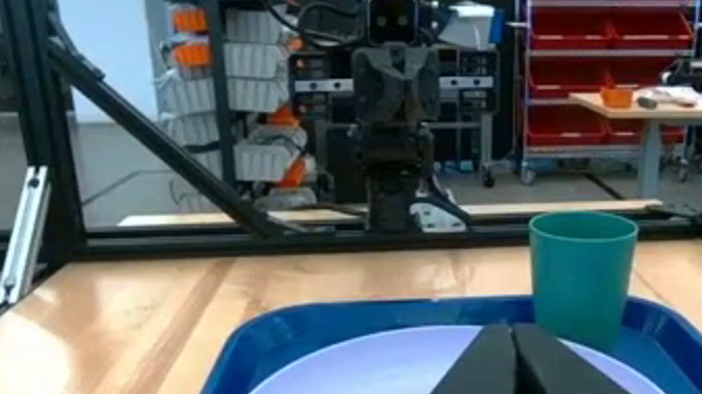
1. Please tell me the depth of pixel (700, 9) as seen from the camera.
361.8 cm
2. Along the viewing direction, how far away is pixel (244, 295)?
61.6 cm
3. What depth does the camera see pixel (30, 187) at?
69.4 cm
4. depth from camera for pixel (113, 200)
347.1 cm
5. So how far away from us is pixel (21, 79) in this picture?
68.9 cm
